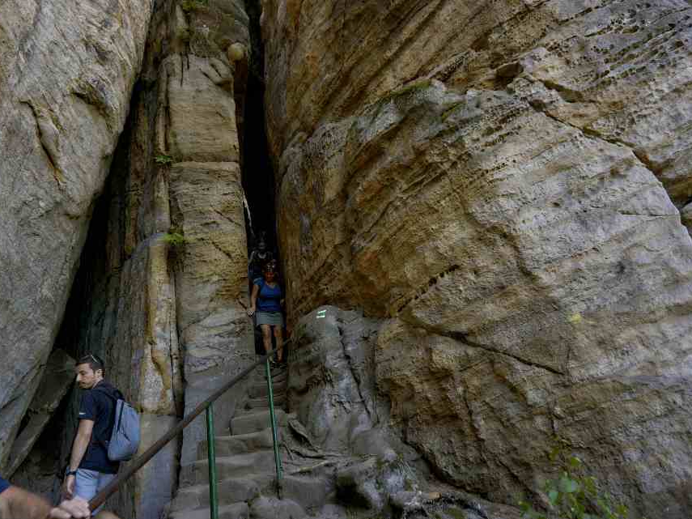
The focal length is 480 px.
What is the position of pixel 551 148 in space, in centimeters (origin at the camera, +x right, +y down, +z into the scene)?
(188, -101, 439)

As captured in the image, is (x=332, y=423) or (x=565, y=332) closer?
(x=565, y=332)

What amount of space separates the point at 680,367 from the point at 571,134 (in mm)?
2170

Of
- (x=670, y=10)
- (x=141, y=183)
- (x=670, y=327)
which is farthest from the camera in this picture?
(x=141, y=183)

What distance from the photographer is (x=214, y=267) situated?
7766 mm

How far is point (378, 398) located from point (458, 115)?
295 cm

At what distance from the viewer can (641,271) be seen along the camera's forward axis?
3.93m

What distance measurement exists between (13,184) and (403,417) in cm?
531

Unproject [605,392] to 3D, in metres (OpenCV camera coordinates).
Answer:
(2.00, 1.02, 3.68)

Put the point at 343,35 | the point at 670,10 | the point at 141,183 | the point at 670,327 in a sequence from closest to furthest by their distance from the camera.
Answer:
the point at 670,327, the point at 670,10, the point at 343,35, the point at 141,183

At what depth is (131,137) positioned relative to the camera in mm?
9436

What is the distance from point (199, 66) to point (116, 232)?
11.6ft

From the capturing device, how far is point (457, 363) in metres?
4.38

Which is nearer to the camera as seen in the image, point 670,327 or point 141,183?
point 670,327

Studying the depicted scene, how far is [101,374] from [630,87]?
5485 millimetres

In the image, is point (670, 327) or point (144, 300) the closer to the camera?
point (670, 327)

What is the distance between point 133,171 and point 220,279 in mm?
3110

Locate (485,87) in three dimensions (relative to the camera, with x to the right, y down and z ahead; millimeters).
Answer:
(1475, -1816, 5090)

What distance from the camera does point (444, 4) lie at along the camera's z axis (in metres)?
5.84

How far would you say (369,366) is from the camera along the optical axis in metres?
5.21

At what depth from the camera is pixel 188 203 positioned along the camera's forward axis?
8067 mm

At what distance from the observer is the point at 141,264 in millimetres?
7761

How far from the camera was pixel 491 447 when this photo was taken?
13.1ft
